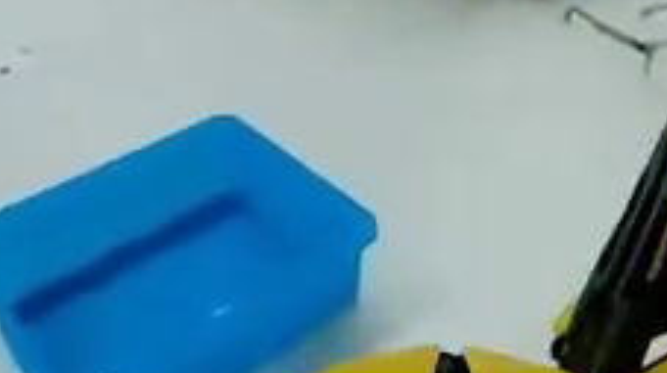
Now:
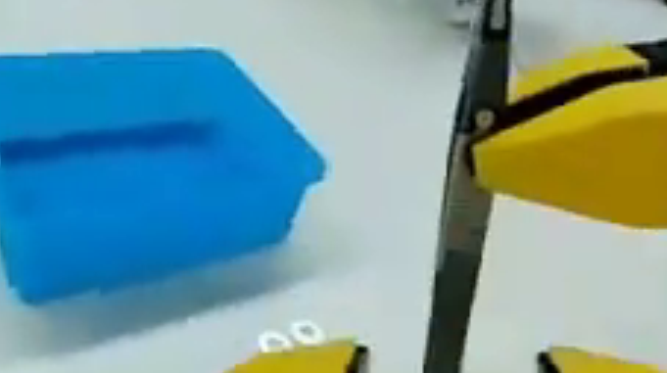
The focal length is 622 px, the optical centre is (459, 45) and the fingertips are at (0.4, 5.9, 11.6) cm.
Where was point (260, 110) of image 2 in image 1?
[290, 171]
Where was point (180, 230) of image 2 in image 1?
[240, 345]
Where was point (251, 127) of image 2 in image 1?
[285, 193]
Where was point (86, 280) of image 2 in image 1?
out of view
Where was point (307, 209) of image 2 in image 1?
[369, 272]
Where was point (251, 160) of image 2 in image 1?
[294, 231]
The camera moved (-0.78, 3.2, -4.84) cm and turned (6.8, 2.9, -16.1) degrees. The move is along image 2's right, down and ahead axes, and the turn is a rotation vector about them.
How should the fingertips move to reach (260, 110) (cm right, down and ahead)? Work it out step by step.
Same point in image 1: (290, 171)
Lens distortion: small
With the camera's turn undone = (290, 171) rotated by (-6.8, -2.9, 16.1) degrees = (211, 192)
Parallax in y = 192 - 110 = 82 px
Pixels from centre = 192 - 45 = 147 px
Depth = (focal length · move down - pixels from centre · move ahead) / parallax = (622 · 3.2 - 147 · (-4.84)) / 82 = (1990.4 - (-711.48)) / 82 = 2701.88 / 82 = 32.9 cm
Right of the camera ≈ -11.0 cm
Down from the camera ≈ 3.6 cm
From the fingertips = (right, down, depth) - fingertips = (-11.0, 3.6, 32.9) - (0.4, 5.9, 11.6) = (-11.4, -2.3, 21.3) cm
Between the fingers? no
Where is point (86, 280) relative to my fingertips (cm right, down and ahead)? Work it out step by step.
Same point in image 1: out of view, so can't triangulate
Estimated depth ≈ 21.9 cm
Right of the camera ≈ -16.0 cm
Down from the camera ≈ 10.1 cm
From the fingertips = (right, down, depth) - fingertips = (-16.0, 10.1, 21.9) - (0.4, 5.9, 11.6) = (-16.4, 4.2, 10.3) cm
Between the fingers? no
